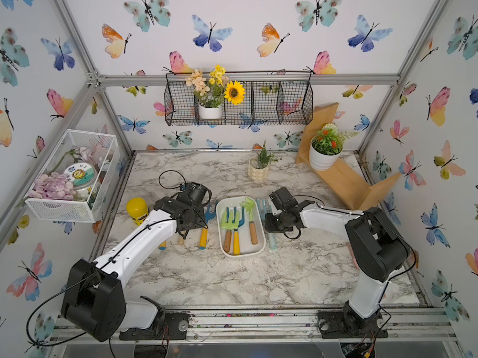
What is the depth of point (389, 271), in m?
0.490
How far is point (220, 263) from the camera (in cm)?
88.3
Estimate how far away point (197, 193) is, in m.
0.670
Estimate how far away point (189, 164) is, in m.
1.188
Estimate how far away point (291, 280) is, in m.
0.845
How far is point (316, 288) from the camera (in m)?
0.830
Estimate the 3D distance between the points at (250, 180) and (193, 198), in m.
0.499
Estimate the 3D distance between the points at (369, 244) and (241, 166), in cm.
74.6
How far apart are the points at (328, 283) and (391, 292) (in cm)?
20.7
